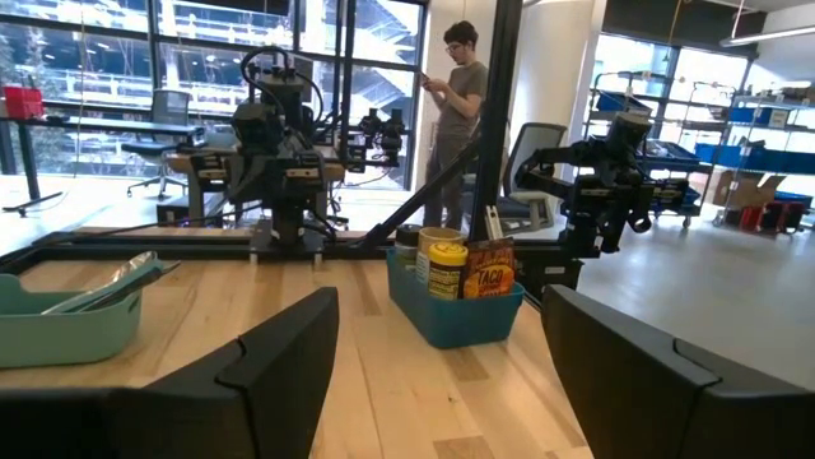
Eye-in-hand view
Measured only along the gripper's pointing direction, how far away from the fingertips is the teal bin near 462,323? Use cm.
31.5 cm
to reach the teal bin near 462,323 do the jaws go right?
yes
